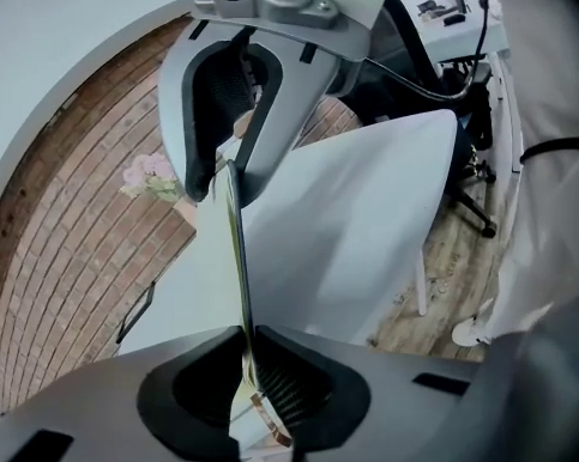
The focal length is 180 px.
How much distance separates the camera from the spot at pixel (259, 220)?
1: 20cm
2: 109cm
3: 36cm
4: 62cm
3
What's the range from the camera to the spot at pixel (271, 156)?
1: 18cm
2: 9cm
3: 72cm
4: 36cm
2
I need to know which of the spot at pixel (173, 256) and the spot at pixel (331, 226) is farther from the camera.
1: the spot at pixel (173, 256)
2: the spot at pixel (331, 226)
1
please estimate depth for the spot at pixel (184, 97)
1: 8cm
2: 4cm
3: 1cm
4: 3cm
1
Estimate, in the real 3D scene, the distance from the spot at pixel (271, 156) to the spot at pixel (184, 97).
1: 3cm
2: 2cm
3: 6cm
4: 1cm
3
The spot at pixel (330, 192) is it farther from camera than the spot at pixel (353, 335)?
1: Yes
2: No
1
